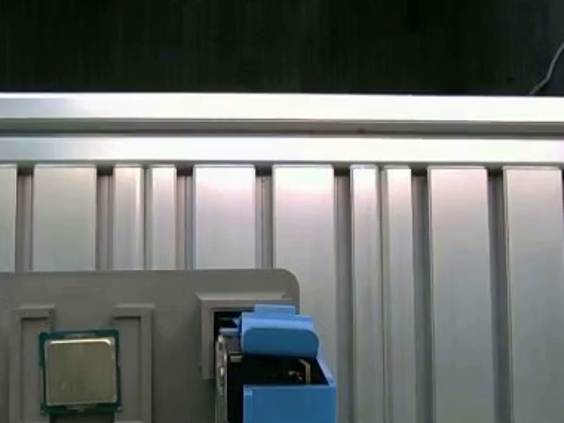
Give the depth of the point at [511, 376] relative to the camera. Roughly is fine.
30cm
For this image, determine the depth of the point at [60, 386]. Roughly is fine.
25cm
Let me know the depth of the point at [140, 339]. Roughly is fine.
26cm
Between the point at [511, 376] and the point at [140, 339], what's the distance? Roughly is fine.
19cm
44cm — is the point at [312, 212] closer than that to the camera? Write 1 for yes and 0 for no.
1
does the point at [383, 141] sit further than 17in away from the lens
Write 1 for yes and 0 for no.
0
